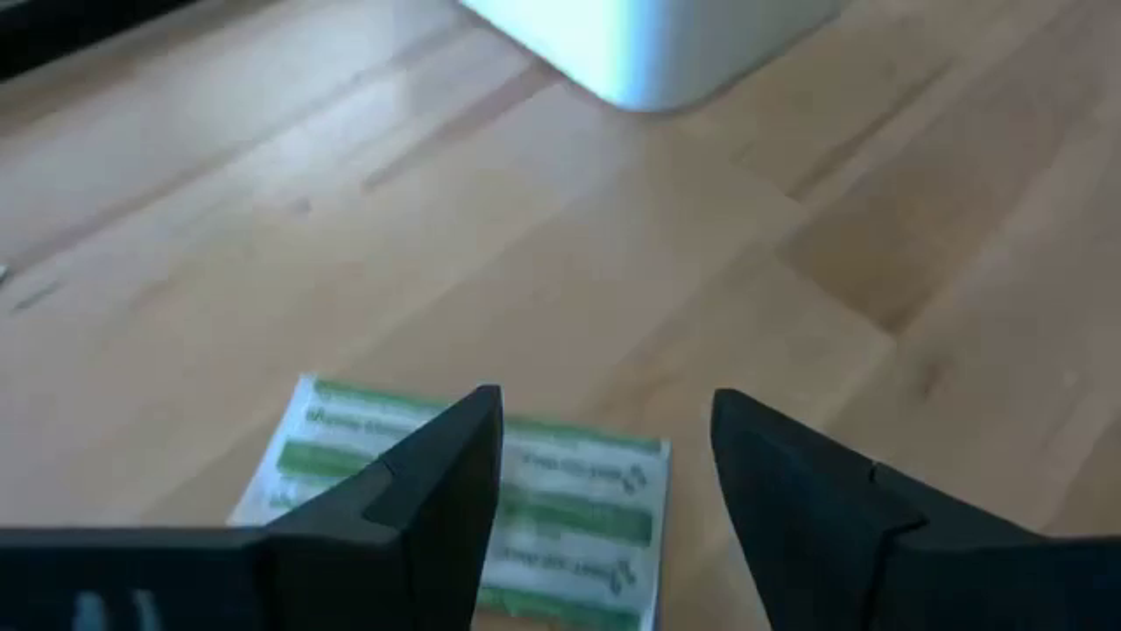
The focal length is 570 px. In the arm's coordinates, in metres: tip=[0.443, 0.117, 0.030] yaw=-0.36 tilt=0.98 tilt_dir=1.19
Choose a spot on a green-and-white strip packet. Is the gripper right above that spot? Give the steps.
Green-and-white strip packet: at (573, 553)
Spot straight below the gripper: (608, 458)
Offset right in the picture ≈ -0.008 m
Offset up in the picture ≈ -0.019 m
Picture right, in the arm's axes = (cos(yaw), sin(yaw)) = (cos(-0.36), sin(-0.36)) = (0.936, -0.352)
Picture up, in the arm's axes = (-sin(yaw), cos(yaw)) = (0.352, 0.936)
Move = offset right × picture right + offset up × picture up = -0.008 × (0.936, -0.352) + (-0.019) × (0.352, 0.936) = (-0.014, -0.015) m
Goal = tip + move = (0.443, 0.117) + (-0.014, -0.015) = (0.429, 0.102) m
Length of the move = √((-0.014)² + (-0.015)²) = 0.021 m
Lined up (within 0.02 m)? 0.021 ≥ 0.02, so no
